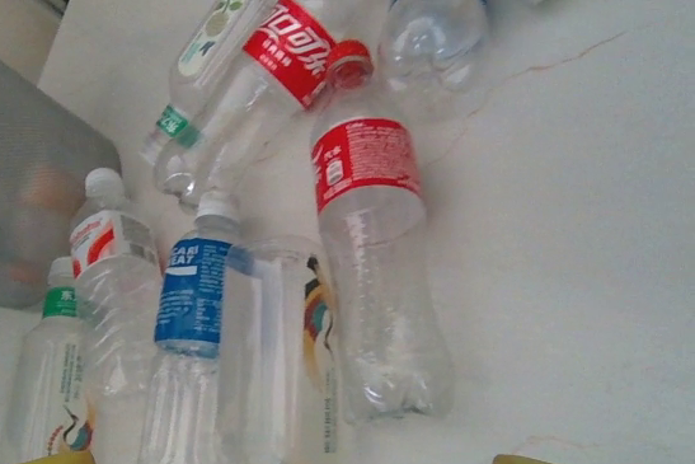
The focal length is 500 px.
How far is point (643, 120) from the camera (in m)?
0.251
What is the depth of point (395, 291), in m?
0.253
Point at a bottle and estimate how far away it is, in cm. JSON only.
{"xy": [397, 366], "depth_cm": 23.4}
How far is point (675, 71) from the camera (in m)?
0.249
